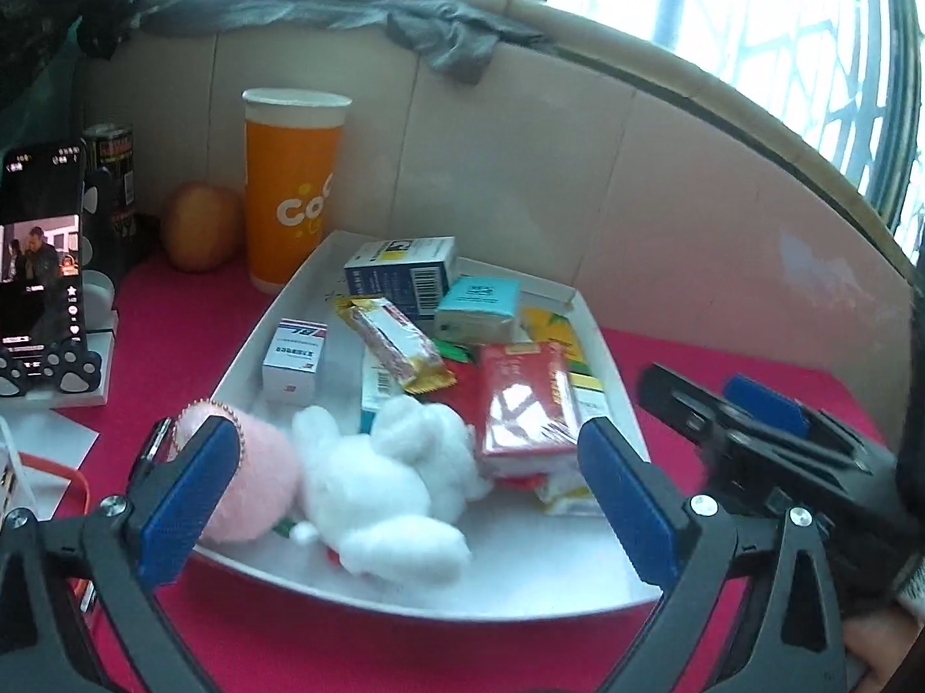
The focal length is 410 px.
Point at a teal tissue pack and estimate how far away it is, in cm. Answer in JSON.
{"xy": [476, 310], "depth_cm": 24.6}
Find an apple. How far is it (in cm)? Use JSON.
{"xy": [200, 234], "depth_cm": 31.2}
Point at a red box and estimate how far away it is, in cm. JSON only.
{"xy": [522, 408], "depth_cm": 19.6}
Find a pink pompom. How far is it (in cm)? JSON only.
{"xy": [256, 467], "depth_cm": 14.7}
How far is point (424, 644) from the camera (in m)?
0.137
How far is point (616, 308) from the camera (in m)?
0.400
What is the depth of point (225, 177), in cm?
36.3
